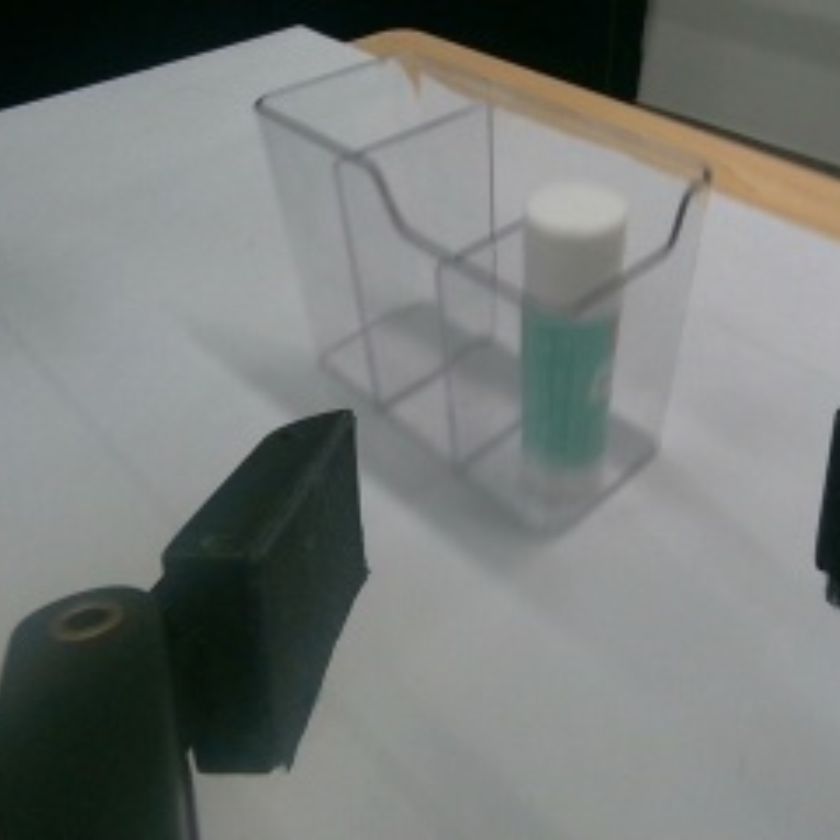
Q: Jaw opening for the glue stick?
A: 2.4 cm
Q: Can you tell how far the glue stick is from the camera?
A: 21.5 cm
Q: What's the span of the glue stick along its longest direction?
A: 9.3 cm
